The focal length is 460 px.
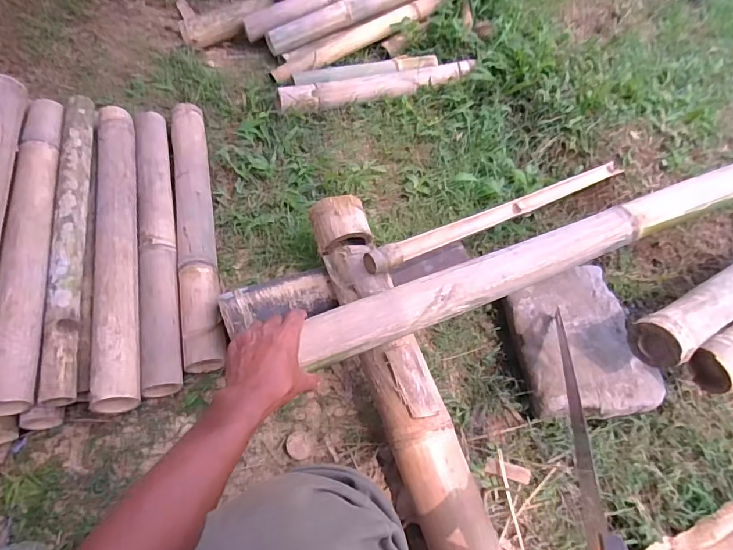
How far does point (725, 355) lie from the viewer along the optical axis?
602 millimetres

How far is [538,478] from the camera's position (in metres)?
0.70

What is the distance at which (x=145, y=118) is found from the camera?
3.202 ft

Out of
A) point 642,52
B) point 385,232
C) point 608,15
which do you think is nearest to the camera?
point 385,232

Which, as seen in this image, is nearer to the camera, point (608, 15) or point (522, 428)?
point (522, 428)

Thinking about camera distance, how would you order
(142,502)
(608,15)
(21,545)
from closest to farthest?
(142,502)
(21,545)
(608,15)

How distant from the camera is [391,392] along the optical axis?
0.62 m

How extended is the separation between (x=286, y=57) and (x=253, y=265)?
0.65 m

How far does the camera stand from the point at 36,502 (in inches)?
24.36

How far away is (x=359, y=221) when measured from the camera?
0.73 meters

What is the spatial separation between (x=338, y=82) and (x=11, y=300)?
801 mm

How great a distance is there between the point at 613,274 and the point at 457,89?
23.84 inches

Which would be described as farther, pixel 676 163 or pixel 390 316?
pixel 676 163

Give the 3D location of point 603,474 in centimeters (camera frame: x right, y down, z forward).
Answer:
(35.5, 29.9, 68.4)

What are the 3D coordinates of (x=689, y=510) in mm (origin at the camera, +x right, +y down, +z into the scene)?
(453, 331, 642)

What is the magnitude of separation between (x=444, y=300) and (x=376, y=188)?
1.509 feet

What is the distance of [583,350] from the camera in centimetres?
73.6

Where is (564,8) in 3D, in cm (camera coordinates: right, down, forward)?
(57.9, -77.9, 133.7)

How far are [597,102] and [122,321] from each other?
1092 mm

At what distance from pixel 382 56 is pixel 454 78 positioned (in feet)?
0.78

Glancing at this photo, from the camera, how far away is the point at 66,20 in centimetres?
124.1

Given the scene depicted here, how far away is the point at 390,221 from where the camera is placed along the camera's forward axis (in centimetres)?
95.0

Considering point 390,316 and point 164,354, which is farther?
point 164,354
